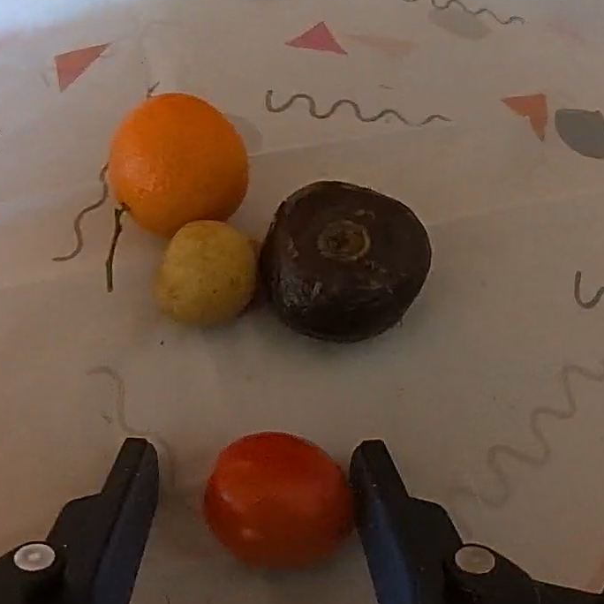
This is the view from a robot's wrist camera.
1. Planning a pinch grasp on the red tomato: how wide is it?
approximately 3.0 centimeters
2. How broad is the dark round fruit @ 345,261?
approximately 4.1 centimeters
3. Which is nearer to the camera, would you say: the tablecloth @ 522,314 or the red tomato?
the red tomato
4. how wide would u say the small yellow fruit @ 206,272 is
approximately 2.5 centimeters
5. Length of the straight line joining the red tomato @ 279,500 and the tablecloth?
approximately 9.4 centimeters
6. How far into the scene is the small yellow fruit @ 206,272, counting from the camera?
approximately 12.9 centimeters
